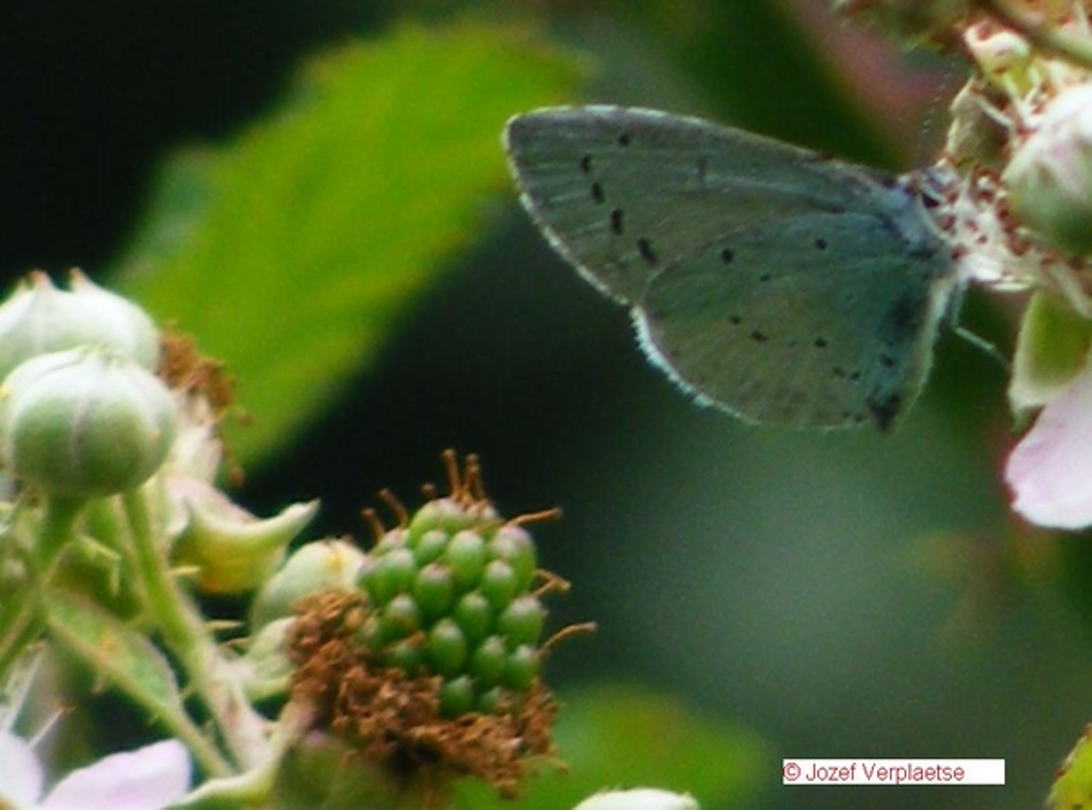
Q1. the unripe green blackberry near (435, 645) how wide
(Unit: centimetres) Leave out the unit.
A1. 1.1

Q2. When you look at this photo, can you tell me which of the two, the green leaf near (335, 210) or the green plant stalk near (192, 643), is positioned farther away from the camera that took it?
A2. green leaf

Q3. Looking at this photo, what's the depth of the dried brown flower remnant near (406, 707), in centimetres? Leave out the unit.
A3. 13.9

